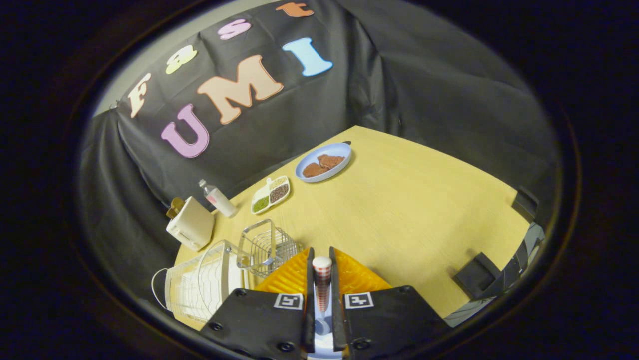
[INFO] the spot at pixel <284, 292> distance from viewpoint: 75 millimeters
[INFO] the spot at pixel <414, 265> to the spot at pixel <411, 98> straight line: 936 millimeters
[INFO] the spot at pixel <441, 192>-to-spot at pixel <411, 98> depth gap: 435 millimeters
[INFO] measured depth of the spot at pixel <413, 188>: 293 millimeters
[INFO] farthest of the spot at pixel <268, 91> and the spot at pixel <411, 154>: the spot at pixel <268, 91>
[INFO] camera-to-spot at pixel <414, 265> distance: 182 millimeters
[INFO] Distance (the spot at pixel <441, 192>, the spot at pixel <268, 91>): 869 millimeters
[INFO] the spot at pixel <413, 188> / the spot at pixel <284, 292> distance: 308 millimeters
